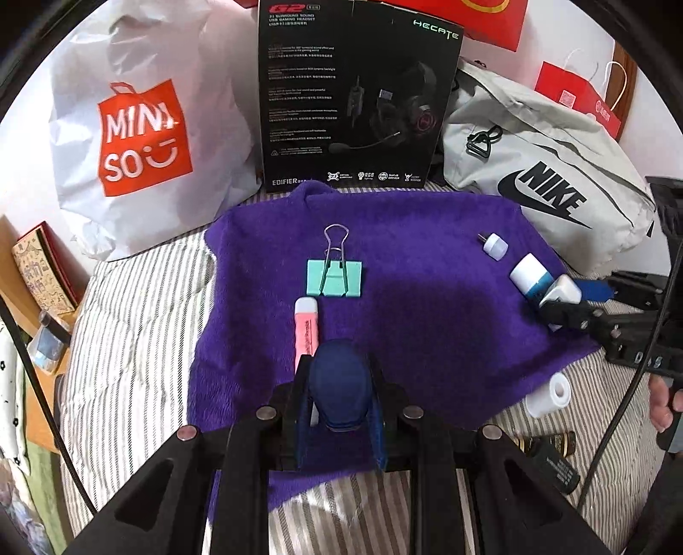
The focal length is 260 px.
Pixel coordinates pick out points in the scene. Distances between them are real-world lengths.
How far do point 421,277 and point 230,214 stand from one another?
176 millimetres

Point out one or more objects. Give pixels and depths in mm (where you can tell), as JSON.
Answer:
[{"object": "black headset box", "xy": [354, 98], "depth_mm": 211}, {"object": "dark tube", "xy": [550, 462]}, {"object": "green binder clip", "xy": [334, 278], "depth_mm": 199}, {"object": "white shopping bag", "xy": [144, 127], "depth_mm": 118}, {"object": "grey bag", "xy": [546, 179], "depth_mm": 223}, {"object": "striped bedding", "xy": [141, 341], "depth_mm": 171}]

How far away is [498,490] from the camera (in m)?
0.040

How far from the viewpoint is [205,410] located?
0.363 ft

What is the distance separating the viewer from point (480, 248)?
10.02 inches

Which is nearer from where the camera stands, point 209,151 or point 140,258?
point 209,151

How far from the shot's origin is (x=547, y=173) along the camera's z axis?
0.719 ft

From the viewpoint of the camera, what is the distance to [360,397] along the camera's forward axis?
0.288ft

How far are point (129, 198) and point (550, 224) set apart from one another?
46.4 cm

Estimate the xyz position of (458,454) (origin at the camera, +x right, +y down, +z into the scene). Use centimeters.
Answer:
(3.6, 4.7, 6.1)

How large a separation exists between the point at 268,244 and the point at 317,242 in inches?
1.77

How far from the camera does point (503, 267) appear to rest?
241mm

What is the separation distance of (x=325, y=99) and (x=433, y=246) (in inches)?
7.37

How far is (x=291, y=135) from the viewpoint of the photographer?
23.5 centimetres

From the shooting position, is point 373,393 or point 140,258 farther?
point 140,258

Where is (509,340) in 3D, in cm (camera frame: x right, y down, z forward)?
(14.8, 3.8, 19.0)

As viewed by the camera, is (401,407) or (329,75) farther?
(329,75)

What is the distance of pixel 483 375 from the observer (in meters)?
0.171
